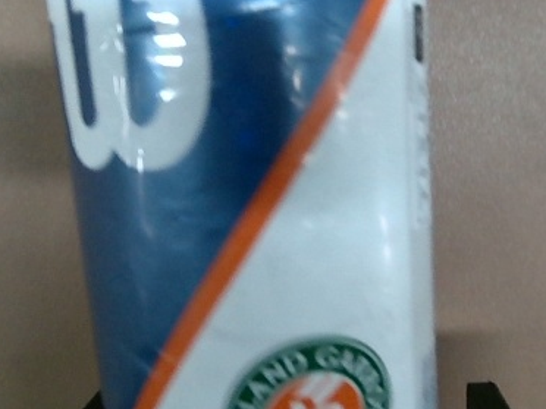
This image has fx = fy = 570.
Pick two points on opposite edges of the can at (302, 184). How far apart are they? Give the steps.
True size ≈ 6.5 cm
Edges: (75, 189), (429, 182)
Size in pixels = √((429 - 75)² + (189 - 182)²) = 354 px
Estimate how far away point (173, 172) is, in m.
0.091
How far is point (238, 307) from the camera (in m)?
0.095
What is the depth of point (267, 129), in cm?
9.0
